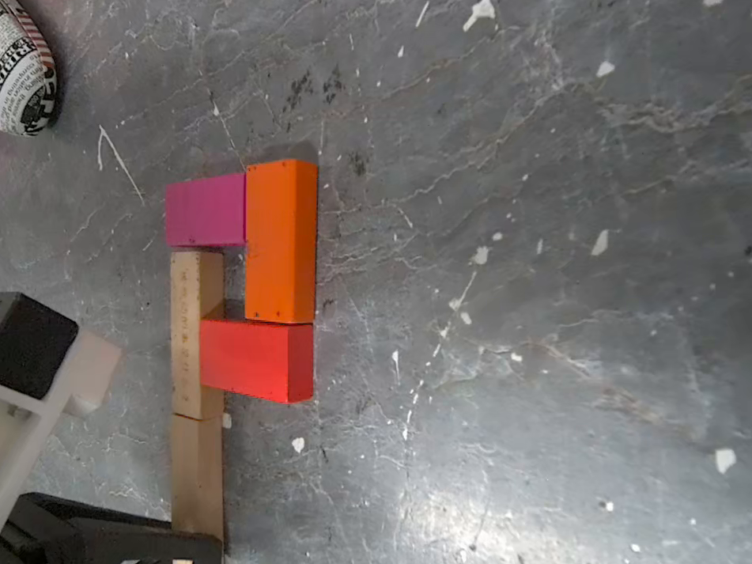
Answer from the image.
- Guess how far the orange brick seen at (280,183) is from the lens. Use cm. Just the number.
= 21.1
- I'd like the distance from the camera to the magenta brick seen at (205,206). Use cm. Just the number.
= 24.1
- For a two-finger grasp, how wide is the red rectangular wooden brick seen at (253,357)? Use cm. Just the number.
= 3.0
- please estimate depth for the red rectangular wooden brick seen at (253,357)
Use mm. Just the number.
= 226
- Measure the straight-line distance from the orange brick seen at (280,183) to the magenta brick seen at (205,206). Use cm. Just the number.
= 4.9
